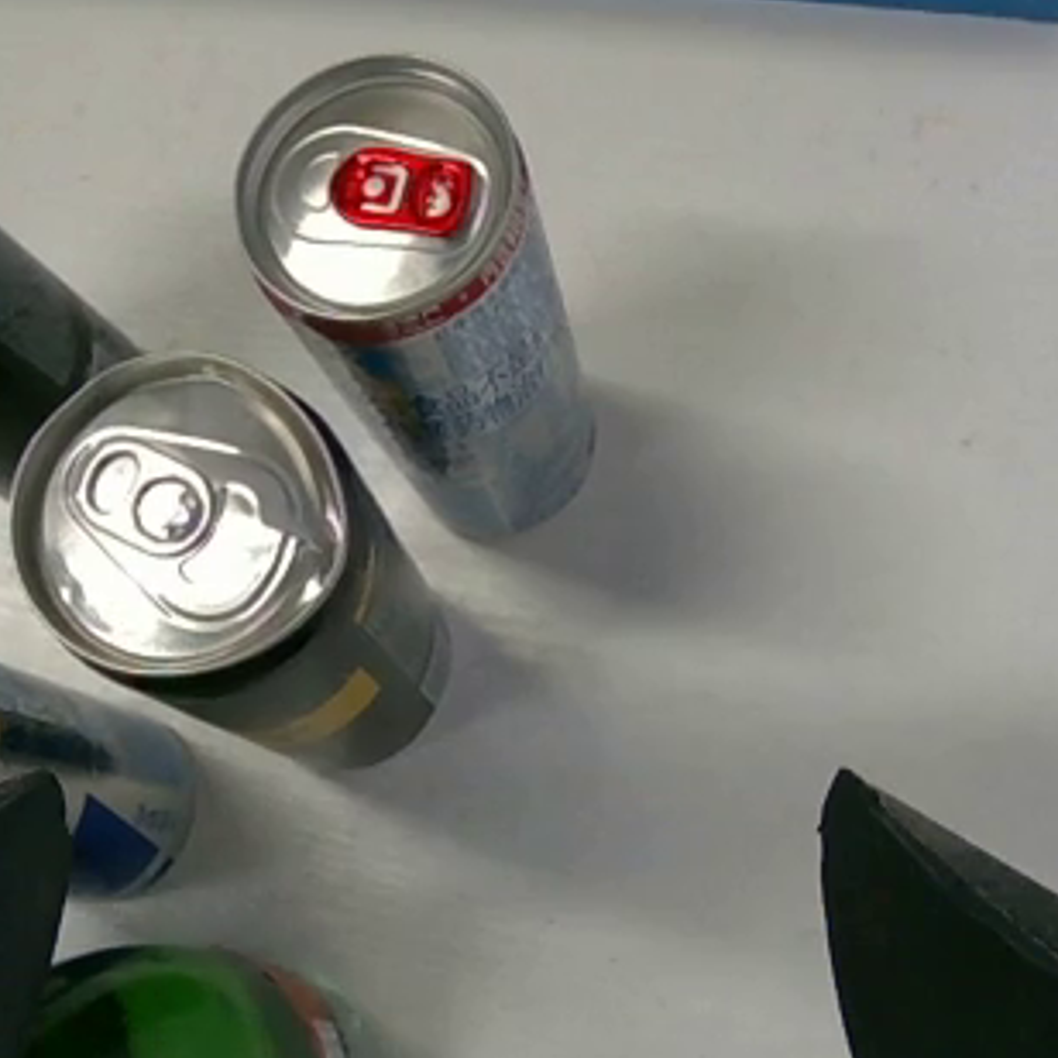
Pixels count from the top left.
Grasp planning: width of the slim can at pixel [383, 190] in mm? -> I'd say 48 mm.
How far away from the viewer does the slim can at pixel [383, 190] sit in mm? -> About 234 mm.
